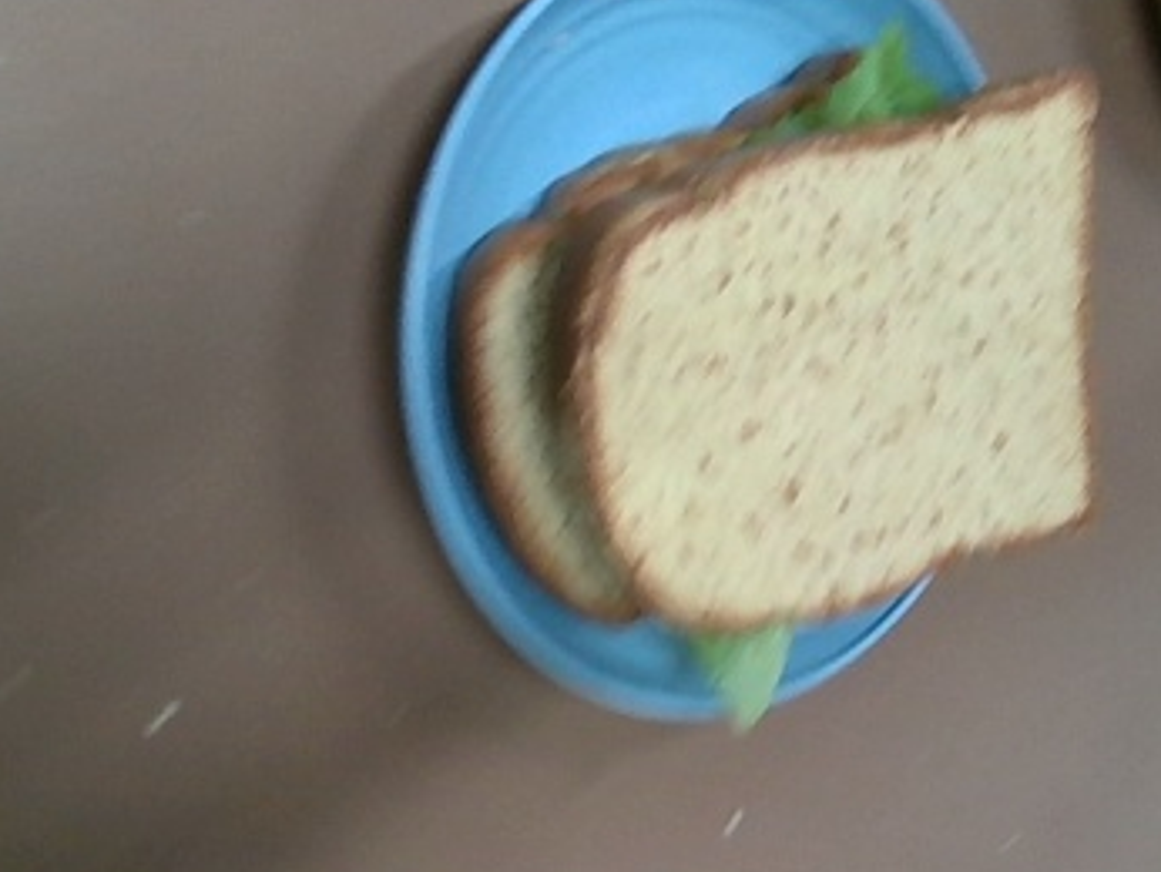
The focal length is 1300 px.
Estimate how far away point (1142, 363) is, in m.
0.461
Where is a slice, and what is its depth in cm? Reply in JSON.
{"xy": [830, 390], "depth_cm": 30.6}
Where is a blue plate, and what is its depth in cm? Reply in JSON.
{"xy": [696, 8], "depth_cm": 32.0}
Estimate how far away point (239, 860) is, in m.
0.311
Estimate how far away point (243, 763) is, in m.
0.306
